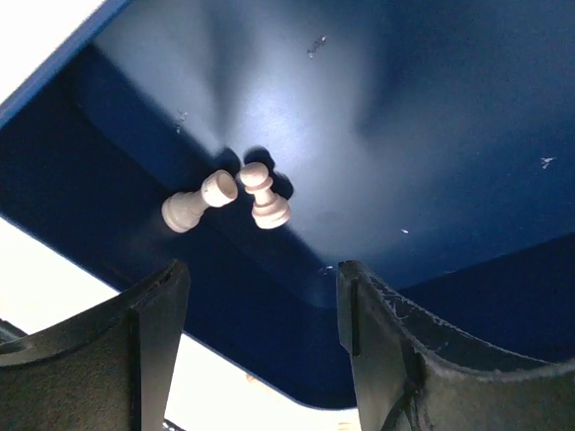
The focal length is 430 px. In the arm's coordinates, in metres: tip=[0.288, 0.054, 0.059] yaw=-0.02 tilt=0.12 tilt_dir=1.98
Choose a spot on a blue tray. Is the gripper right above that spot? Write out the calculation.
Blue tray: pixel (456, 92)
Where the gripper would land: (274, 202)
Offset right in the picture ≈ 0.063 m
Offset up in the picture ≈ 0.047 m
Picture right, in the arm's axes = (cos(yaw), sin(yaw)) = (cos(-0.02), sin(-0.02)) = (1.000, -0.020)
Picture up, in the arm's axes = (-sin(yaw), cos(yaw)) = (0.020, 1.000)
Move = offset right * picture right + offset up * picture up = 0.063 * (1.000, -0.020) + 0.047 * (0.020, 1.000) = (0.064, 0.046) m
Target = tip + move = (0.288, 0.054) + (0.064, 0.046) = (0.352, 0.100) m
Distance to move = sqrt(0.064^2 + 0.046^2) = 0.079 m
Lined up (within 0.02 m)? 0.079 >= 0.02, so no
